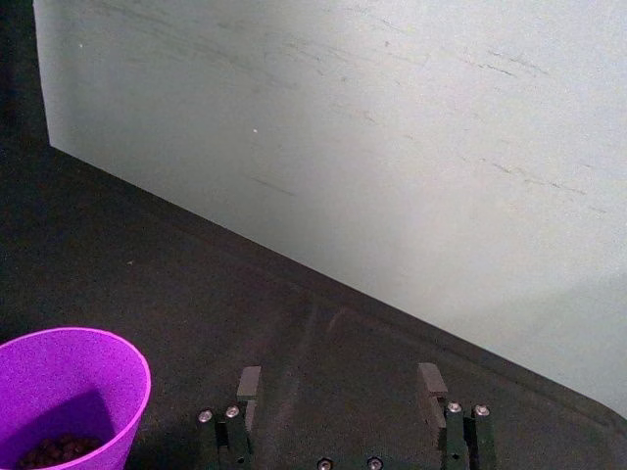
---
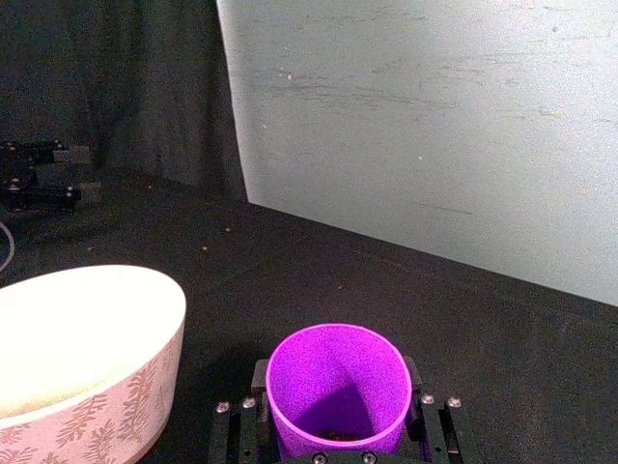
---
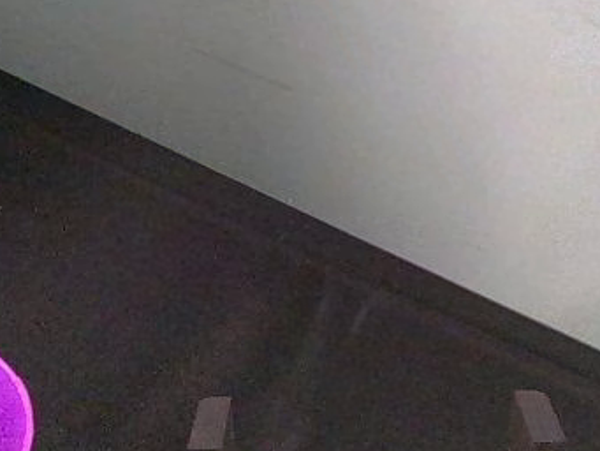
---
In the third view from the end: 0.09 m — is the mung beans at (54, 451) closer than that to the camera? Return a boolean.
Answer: false
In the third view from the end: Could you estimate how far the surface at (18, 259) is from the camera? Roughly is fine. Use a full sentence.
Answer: The z-distance from the camera to the surface at (18, 259) is 0.31 m.
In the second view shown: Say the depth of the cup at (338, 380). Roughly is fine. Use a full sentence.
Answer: From the lens, the cup at (338, 380) is about 0.17 m away.
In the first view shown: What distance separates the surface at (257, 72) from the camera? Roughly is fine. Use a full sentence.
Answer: Along the camera's viewing axis, the surface at (257, 72) is 0.67 m out.
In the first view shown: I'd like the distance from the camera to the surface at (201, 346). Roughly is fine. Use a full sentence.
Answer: Seen from the camera, the surface at (201, 346) lies at a depth of 0.29 m.
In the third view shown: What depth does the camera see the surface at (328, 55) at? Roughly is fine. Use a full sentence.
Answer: The surface at (328, 55) lies at roughly 0.69 m from the camera.
